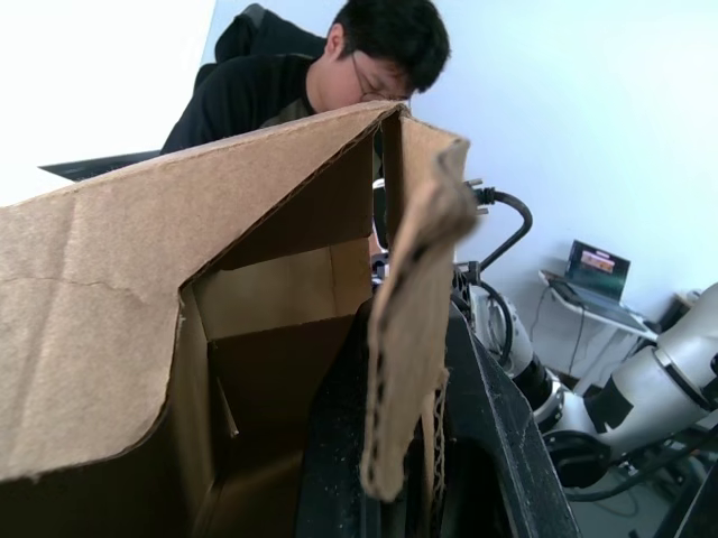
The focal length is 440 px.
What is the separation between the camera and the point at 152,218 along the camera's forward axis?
0.062 m

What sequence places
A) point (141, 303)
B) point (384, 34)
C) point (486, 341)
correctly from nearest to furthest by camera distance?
point (141, 303), point (486, 341), point (384, 34)

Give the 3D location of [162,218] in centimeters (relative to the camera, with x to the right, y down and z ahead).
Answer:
(-2.8, -0.7, 6.2)

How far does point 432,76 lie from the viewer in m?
0.874

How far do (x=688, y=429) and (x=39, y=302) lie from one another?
46.7 centimetres

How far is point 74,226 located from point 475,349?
0.067 m

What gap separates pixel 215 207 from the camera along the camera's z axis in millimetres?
61

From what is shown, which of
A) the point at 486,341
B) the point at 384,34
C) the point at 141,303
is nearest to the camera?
the point at 141,303

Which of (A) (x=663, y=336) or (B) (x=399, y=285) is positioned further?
(A) (x=663, y=336)

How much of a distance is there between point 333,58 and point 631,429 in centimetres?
81.4

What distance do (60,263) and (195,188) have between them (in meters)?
0.021

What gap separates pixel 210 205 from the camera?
0.201ft

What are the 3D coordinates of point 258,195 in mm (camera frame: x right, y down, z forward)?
(-14, -10, 61)

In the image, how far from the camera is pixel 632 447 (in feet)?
1.210

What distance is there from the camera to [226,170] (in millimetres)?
63

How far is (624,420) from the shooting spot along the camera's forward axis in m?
0.366

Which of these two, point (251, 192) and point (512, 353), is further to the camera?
point (512, 353)

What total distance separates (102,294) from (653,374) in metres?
0.413

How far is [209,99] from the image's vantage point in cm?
90.2

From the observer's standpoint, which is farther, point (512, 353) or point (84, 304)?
point (512, 353)

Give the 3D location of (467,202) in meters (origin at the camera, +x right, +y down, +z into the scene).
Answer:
(0.018, -0.011, 0.075)

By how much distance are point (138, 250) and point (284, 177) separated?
22 millimetres

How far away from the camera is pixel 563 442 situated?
375 millimetres
